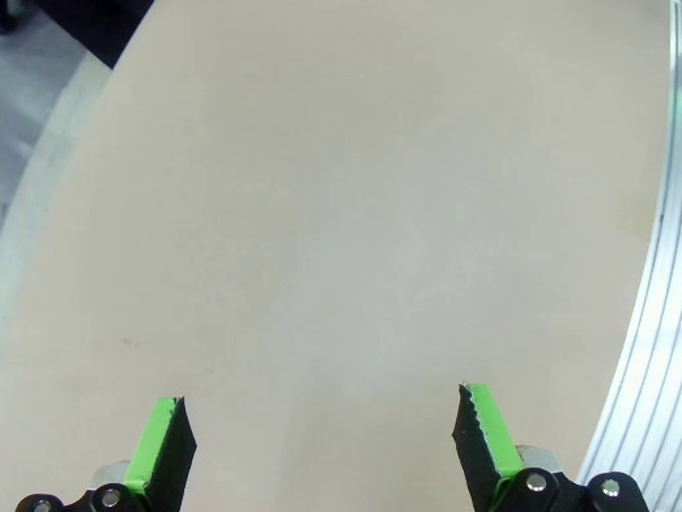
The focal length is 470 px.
From the viewpoint of this photo, the point at (664, 355) is 48 cm away.
Relative to the camera, the point at (576, 203) sits at a depth of 39 cm.
The depth of the point at (442, 21) is 45 cm.
Measured from the camera, the point at (8, 272) is 148 cm away.
The depth of the point at (195, 183) is 45 cm.
